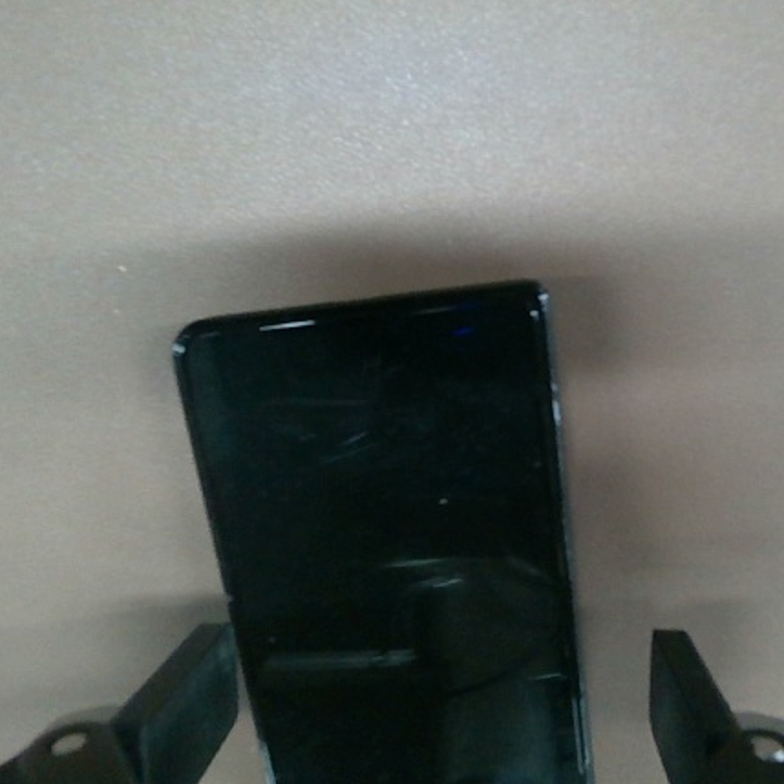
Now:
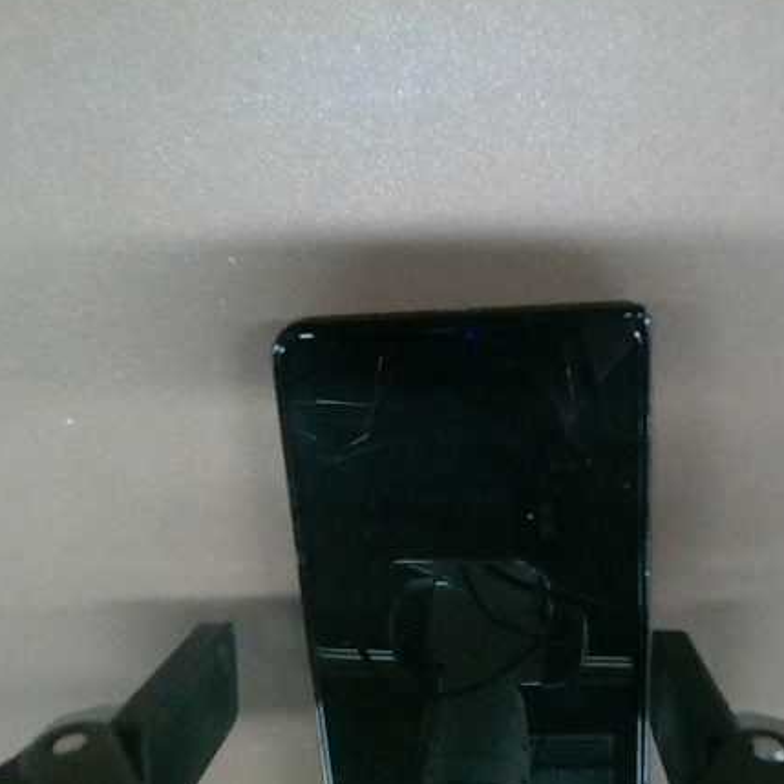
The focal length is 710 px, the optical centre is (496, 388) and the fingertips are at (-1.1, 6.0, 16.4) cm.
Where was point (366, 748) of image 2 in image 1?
[303, 742]
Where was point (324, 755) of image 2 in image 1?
[263, 752]
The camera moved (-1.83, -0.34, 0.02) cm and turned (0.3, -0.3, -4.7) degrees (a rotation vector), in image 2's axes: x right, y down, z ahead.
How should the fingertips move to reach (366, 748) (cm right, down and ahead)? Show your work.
Match in image 1: (303, 742)
Lens distortion: small
Corrected for the turn = (303, 742) rotated by (-0.3, 0.3, 4.7) degrees = (278, 729)
Disparity in x = 278 - 366 = -88 px
Pixels from centre = 278 - 496 = -218 px
Depth = (focal length · move right - pixels from centre · move ahead) / disparity = (710 · (-1.83) - (-218) · 0.02) / (-88) = (-1299.3 - (-4.36)) / (-88) = -1294.94 / (-88) = 14.7 cm
Right of the camera = (x - centre x) · depth / focal length = (366 - 496) · 14.7 / 710 = -2.7 cm
Down from the camera = (y - centre y) · depth / focal length = (748 - 388) · 14.7 / 710 = 7.5 cm
From the fingertips = (right, down, depth) - fingertips = (-2.7, 7.5, 14.7) - (-1.1, 6.0, 16.4) = (-1.6, 1.5, -1.7) cm
Would closing now pinch that exact spot? maybe
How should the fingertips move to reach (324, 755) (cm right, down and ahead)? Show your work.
Match in image 1: (263, 752)
Lens distortion: small
Corrected for the turn = (263, 752) rotated by (-0.3, 0.3, 4.7) degrees = (237, 736)
Disparity in x = 237 - 324 = -87 px
Pixels from centre = 237 - 496 = -259 px
Depth = (focal length · move right - pixels from centre · move ahead) / disparity = (710 · (-1.83) - (-259) · 0.02) / (-87) = (-1299.3 - (-5.18)) / (-87) = -1294.12 / (-87) = 14.9 cm
Right of the camera = (x - centre x) · depth / focal length = (324 - 496) · 14.9 / 710 = -3.6 cm
Down from the camera = (y - centre y) · depth / focal length = (755 - 388) · 14.9 / 710 = 7.7 cm
From the fingertips = (right, down, depth) - fingertips = (-3.6, 7.7, 14.9) - (-1.1, 6.0, 16.4) = (-2.5, 1.7, -1.5) cm
Would closing now pinch that exact spot? maybe
